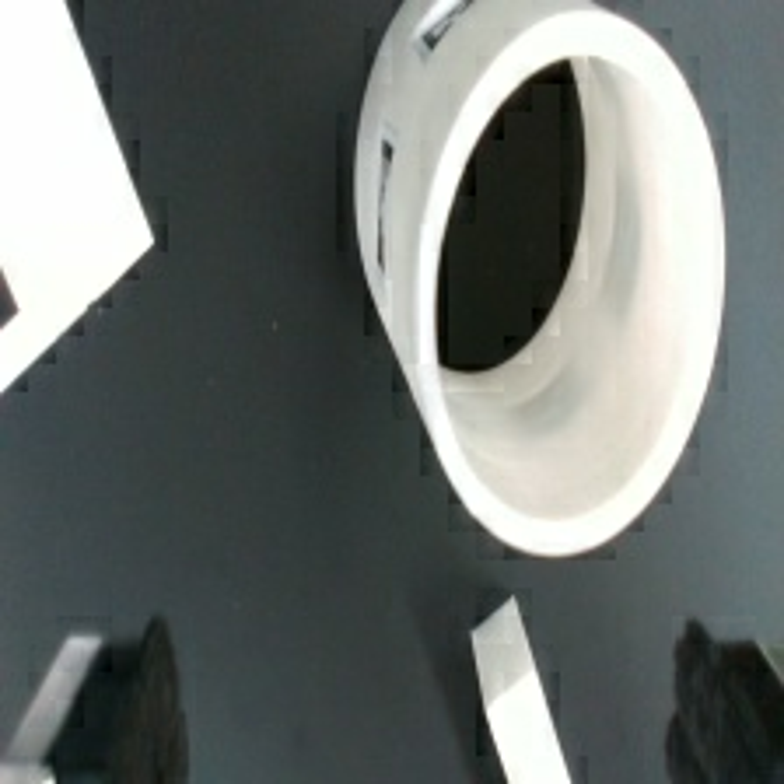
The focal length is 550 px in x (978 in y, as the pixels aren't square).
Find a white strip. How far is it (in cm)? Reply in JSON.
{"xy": [516, 705], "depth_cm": 21.1}
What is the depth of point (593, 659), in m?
0.24
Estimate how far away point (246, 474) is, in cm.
22.1
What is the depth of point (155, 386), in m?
0.21
